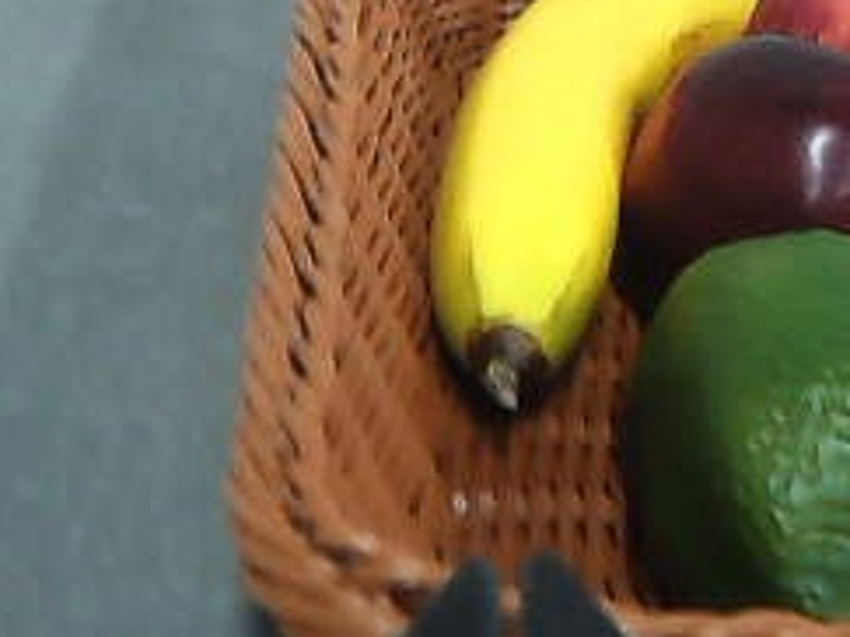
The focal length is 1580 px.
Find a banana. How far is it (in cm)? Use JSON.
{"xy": [557, 138], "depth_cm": 32.6}
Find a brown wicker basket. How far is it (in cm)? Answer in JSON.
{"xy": [386, 470], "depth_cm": 26.1}
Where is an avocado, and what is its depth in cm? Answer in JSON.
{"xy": [806, 435], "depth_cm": 24.3}
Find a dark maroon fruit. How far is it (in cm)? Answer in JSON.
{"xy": [781, 145], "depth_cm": 30.9}
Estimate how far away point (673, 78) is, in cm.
37.1
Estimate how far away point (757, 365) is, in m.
0.254
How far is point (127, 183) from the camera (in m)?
0.384
